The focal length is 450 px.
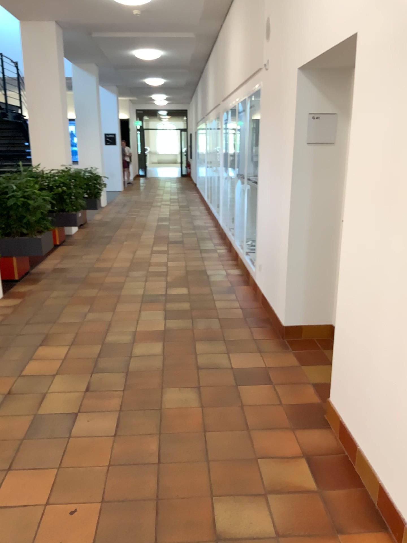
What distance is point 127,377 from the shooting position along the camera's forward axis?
10.5 ft

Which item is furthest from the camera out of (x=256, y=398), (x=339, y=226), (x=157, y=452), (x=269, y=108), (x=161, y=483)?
(x=269, y=108)

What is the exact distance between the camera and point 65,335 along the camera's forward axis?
388cm

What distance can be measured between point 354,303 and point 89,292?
340cm

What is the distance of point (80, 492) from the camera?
2.13 metres

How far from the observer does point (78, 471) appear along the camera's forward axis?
2.27m

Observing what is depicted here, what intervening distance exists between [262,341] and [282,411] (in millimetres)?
1042

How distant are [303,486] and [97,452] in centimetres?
107

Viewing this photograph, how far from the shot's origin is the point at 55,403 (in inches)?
112

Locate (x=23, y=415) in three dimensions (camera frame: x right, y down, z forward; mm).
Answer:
(-1079, 903, 2723)

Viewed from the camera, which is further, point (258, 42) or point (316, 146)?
point (258, 42)

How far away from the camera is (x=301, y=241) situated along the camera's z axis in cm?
361

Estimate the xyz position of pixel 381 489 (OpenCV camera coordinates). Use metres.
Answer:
(0.79, 0.99, 1.99)

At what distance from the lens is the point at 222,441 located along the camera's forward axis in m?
2.49

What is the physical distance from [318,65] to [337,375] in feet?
6.88

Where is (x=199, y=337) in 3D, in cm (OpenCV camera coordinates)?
(-3, 61, 387)

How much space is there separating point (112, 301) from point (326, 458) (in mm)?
2935

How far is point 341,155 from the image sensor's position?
346 centimetres

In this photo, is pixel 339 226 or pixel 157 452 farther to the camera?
pixel 339 226

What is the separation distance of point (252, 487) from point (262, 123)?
10.9 ft

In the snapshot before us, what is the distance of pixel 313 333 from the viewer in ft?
12.7

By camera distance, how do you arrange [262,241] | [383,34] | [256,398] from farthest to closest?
[262,241] > [256,398] > [383,34]

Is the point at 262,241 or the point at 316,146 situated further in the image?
the point at 262,241
